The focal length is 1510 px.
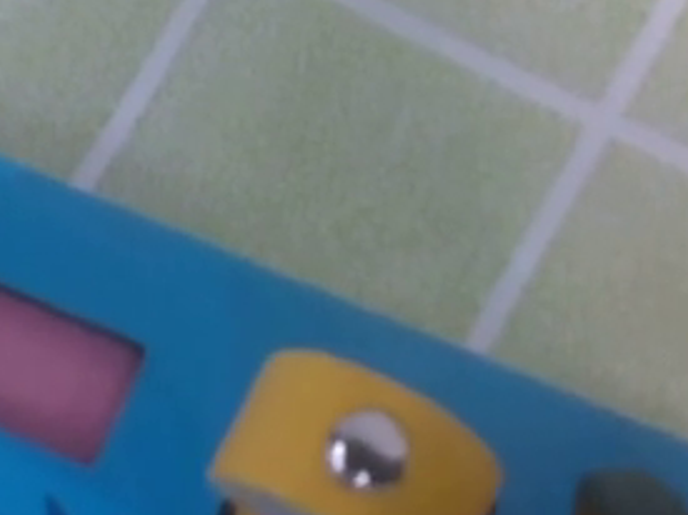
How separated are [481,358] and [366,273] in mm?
16

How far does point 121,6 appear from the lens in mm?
173

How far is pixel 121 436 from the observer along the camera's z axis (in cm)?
15.2

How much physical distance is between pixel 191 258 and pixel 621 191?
4.6 centimetres

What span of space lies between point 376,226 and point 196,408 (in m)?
0.029

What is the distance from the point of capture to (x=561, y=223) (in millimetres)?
163

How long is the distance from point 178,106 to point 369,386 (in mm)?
62

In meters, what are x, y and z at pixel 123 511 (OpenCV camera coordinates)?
(-0.022, 0.025, 0.150)

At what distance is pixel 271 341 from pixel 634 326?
0.038 m

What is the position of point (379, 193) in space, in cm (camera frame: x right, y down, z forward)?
(0.4, -0.7, 16.5)

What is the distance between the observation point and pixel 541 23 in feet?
0.558

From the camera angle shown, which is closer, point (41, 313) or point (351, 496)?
point (351, 496)

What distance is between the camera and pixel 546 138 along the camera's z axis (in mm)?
166

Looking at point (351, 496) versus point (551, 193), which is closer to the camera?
point (351, 496)

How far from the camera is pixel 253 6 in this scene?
17.2 cm

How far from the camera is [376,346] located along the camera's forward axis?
0.506 feet

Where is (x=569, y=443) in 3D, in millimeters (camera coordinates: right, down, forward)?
(22, 18, 151)

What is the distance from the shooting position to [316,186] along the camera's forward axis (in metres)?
0.165

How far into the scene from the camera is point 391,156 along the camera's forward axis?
6.53 inches

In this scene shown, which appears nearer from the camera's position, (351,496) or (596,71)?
(351,496)
